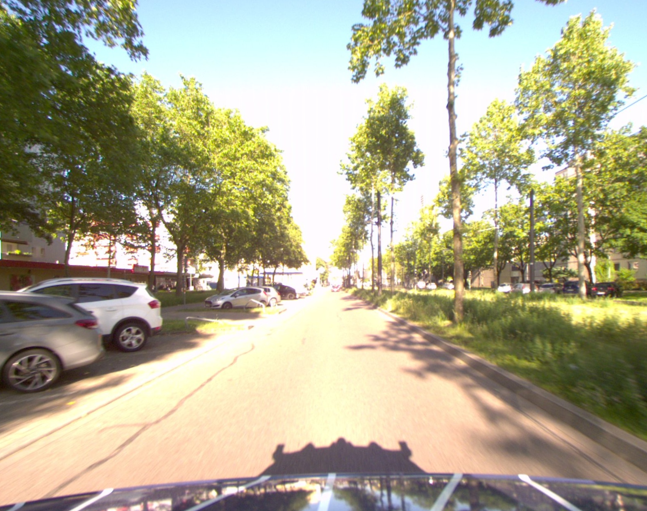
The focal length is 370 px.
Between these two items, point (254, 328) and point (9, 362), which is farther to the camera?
point (254, 328)

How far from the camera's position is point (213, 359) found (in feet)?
28.6

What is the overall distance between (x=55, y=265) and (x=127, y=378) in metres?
39.4

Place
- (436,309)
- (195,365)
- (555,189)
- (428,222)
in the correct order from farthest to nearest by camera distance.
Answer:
(428,222)
(555,189)
(436,309)
(195,365)

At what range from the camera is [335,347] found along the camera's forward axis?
9.56 m

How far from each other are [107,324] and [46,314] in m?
2.68

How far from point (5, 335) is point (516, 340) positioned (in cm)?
911

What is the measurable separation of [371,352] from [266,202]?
2199 cm

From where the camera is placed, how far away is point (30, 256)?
39410 mm

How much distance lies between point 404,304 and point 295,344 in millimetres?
7792

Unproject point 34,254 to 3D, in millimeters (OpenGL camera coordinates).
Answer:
(-31468, 61, -41688)

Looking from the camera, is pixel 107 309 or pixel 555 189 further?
pixel 555 189

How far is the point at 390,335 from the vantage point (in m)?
11.1

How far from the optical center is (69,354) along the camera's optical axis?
5697 millimetres

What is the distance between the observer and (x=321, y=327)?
14.1 metres

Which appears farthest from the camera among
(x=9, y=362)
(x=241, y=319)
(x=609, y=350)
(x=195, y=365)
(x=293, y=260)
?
(x=293, y=260)

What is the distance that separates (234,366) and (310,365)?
5.41 feet

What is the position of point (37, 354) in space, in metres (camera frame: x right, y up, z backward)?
(-4.14, -1.44, -5.41)

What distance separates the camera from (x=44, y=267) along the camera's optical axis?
3700cm

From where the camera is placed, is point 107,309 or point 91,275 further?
point 91,275

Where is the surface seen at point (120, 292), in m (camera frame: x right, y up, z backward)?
(-4.68, -0.87, -8.70)

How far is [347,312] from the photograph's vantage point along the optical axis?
800 inches

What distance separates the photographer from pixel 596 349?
22.1 ft
